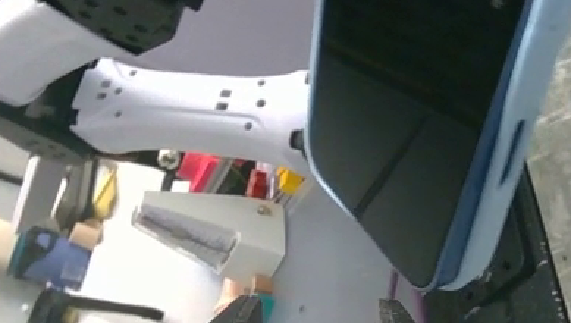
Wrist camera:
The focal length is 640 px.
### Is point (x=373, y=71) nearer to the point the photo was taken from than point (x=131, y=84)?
Yes

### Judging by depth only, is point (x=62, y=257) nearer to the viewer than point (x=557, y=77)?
No

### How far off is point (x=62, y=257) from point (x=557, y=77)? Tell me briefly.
Around 274.9 centimeters, point to point.

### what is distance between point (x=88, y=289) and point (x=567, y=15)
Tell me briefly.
Roughly 287.0 centimeters.

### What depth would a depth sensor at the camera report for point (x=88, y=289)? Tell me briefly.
278.1 centimeters, roughly.

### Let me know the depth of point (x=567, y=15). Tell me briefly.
11.8 centimeters, roughly.

